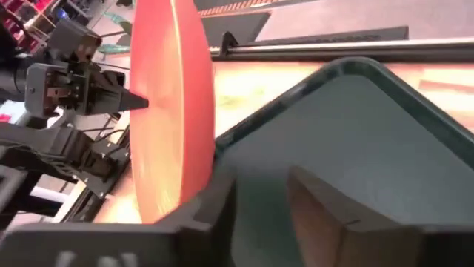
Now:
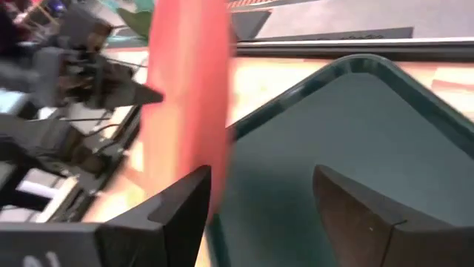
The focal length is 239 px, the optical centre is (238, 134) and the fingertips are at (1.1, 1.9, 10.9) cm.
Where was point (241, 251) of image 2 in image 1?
[241, 250]
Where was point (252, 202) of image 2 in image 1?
[250, 202]
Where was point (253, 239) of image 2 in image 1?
[252, 237]
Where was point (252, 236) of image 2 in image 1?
[251, 235]
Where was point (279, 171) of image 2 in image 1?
[275, 172]
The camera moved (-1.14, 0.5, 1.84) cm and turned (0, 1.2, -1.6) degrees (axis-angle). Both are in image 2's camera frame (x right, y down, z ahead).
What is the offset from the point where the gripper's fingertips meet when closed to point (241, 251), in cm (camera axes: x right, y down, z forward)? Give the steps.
In image 1: (241, 250)
Lens distortion: small
Corrected for the turn = (241, 250) rotated by (0, -1.2, 1.6) degrees = (233, 250)
Disparity in x = 233 − 241 = -8 px, too small to triangulate
Depth ≈ 33.3 cm
Right of the camera = (x − centre x) × depth / focal length = (241 − 238) × 33.3 / 239 = 0.4 cm
Down from the camera = (y − centre y) × depth / focal length = (251 − 134) × 33.3 / 239 = 16.3 cm
From the fingertips = (right, down, depth) − fingertips = (0.4, 16.3, 33.3) − (1.1, 1.9, 10.9) = (-0.7, 14.4, 22.4) cm
Between the fingers? no
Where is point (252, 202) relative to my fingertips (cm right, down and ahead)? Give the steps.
In image 1: (250, 202)
Lens distortion: small
Corrected for the turn = (250, 202) rotated by (0, -1.2, 1.6) degrees = (243, 202)
Disparity in x = 243 − 252 = -9 px, too small to triangulate
Depth ≈ 36.2 cm
Right of the camera = (x − centre x) × depth / focal length = (252 − 238) × 36.2 / 239 = 2.1 cm
Down from the camera = (y − centre y) × depth / focal length = (202 − 134) × 36.2 / 239 = 10.3 cm
From the fingertips = (right, down, depth) − fingertips = (2.1, 10.3, 36.2) − (1.1, 1.9, 10.9) = (1.0, 8.4, 25.3) cm
Between the fingers? no
